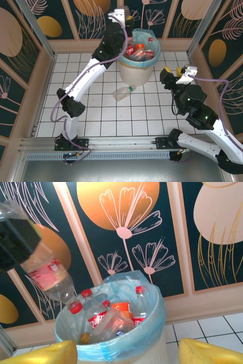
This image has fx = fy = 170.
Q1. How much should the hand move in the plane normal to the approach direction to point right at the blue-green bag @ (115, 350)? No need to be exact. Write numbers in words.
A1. left by sixteen millimetres and down by one hundred sixty-two millimetres

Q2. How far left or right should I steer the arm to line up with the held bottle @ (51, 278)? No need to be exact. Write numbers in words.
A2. left by one hundred thirty-nine millimetres

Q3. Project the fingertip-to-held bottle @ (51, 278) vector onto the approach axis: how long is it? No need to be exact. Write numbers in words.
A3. two hundred twenty-four millimetres

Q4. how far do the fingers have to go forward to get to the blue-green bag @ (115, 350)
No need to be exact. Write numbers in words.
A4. one hundred forty-seven millimetres

